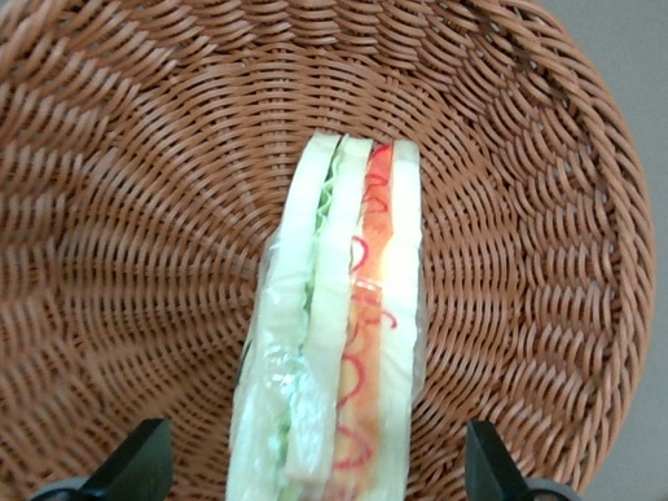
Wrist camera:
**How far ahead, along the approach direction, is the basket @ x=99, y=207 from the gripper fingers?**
3.1 inches from the fingertips.

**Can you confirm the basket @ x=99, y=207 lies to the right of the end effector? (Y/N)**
N.

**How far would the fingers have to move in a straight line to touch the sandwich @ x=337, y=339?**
About 1.2 inches straight-line.

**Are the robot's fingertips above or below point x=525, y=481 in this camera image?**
In the camera image, the robot's fingertips are above point x=525, y=481.

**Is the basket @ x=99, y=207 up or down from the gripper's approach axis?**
The gripper should go up.

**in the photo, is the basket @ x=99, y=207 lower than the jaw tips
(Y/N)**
N.

